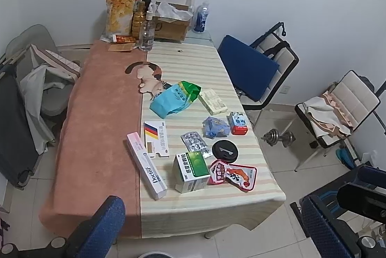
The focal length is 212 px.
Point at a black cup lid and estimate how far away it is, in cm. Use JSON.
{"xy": [225, 148], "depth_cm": 65.2}
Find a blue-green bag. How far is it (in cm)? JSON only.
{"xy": [175, 99], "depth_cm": 68.6}
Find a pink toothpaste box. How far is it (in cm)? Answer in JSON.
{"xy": [146, 164], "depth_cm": 54.2}
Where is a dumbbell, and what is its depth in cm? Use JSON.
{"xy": [277, 137], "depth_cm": 169.4}
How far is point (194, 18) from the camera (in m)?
1.166
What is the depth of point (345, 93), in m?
1.514
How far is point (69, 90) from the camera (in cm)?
103.8
